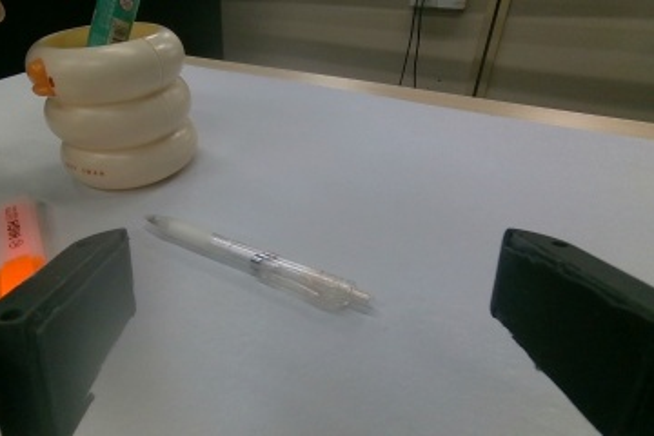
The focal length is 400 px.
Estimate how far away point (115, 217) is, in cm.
26.2
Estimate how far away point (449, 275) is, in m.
0.207
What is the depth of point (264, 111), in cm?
39.4
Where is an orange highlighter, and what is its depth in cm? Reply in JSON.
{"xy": [20, 258], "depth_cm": 20.9}
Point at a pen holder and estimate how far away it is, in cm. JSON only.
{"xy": [111, 86], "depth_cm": 23.8}
